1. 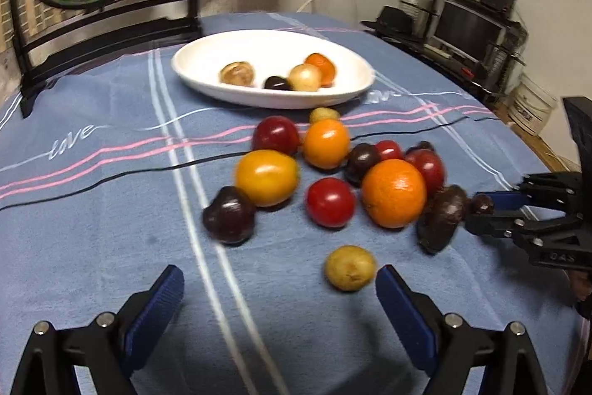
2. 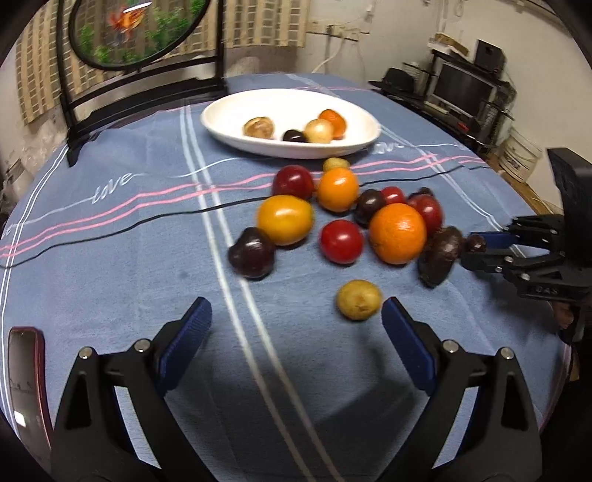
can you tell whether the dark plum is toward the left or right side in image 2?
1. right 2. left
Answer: 1.
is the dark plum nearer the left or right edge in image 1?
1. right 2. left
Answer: 1.
